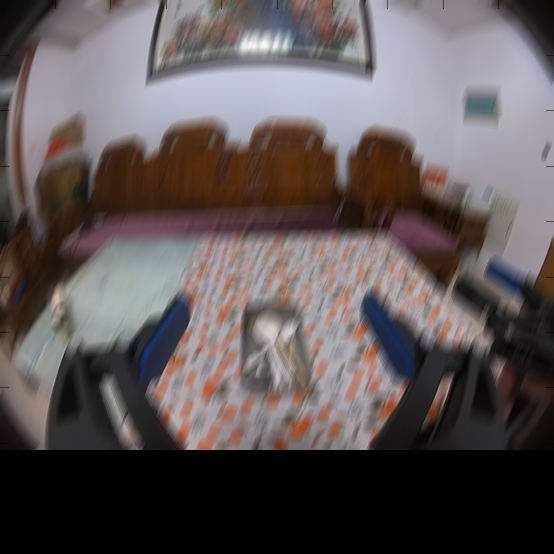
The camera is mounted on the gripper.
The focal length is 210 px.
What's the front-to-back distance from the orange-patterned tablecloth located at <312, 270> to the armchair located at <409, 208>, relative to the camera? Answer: 0.83 metres.
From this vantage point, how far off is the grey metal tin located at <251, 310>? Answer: 0.46 metres.
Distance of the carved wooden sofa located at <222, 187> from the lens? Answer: 1.45 metres.
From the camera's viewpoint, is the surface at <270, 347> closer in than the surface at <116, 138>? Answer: Yes.
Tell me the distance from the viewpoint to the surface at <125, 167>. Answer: 1.37 metres.
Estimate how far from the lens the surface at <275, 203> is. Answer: 1.48 metres.
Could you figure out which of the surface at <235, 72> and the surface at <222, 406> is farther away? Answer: The surface at <235, 72>.
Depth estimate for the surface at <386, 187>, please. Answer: 1.49 metres.
